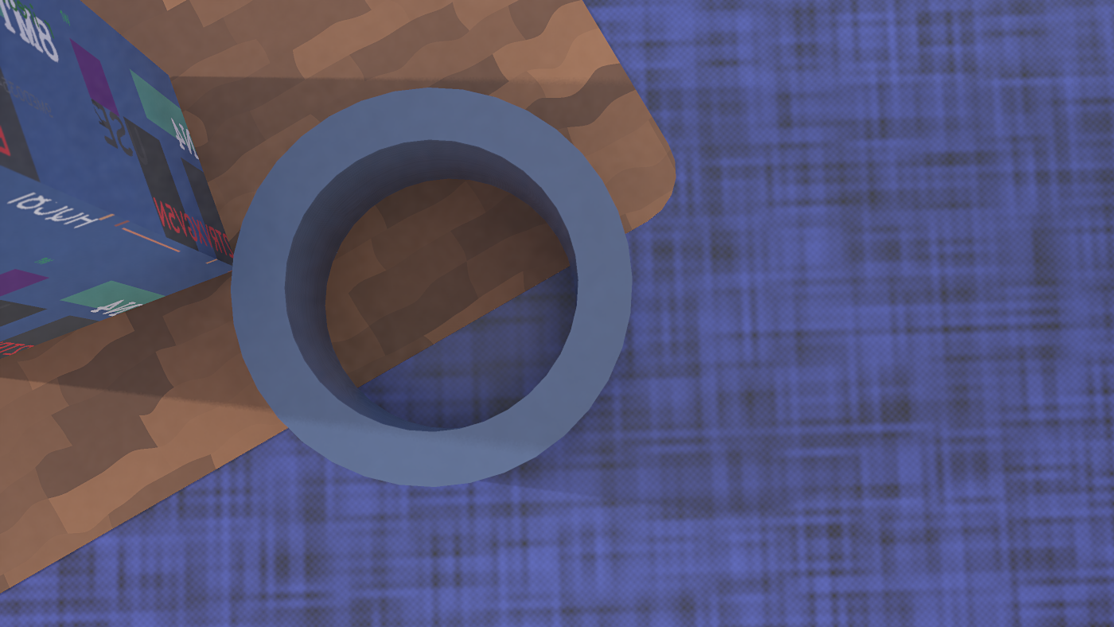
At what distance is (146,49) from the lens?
0.34 m

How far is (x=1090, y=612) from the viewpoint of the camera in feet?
1.05

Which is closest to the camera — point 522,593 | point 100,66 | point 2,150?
point 2,150

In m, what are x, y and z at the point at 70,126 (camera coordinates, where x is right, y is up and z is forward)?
(-0.104, 0.040, 0.231)

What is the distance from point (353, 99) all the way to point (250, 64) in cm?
3.4

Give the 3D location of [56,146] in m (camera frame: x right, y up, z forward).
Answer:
(-0.101, 0.034, 0.219)

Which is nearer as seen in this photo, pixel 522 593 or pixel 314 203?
pixel 314 203

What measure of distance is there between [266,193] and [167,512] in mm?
107

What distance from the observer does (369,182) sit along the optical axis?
307 mm

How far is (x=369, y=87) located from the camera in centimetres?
33.3

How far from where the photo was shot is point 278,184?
0.28m

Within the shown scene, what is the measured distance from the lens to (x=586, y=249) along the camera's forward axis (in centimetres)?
28.0

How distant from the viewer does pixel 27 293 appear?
270 millimetres

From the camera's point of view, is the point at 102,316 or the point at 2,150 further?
the point at 102,316

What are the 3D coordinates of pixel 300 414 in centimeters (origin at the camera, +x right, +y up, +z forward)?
(-6.6, -2.6, 27.7)

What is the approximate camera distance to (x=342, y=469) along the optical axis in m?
0.32

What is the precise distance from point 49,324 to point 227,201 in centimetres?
6.2

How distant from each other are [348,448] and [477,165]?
8.8 centimetres

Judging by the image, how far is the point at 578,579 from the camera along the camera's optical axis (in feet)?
1.05

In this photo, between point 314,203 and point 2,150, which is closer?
point 2,150

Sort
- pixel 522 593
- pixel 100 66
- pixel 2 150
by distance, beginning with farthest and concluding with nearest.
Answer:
pixel 522 593
pixel 100 66
pixel 2 150

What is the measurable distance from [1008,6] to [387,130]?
0.647ft

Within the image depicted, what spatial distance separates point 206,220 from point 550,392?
0.12 meters
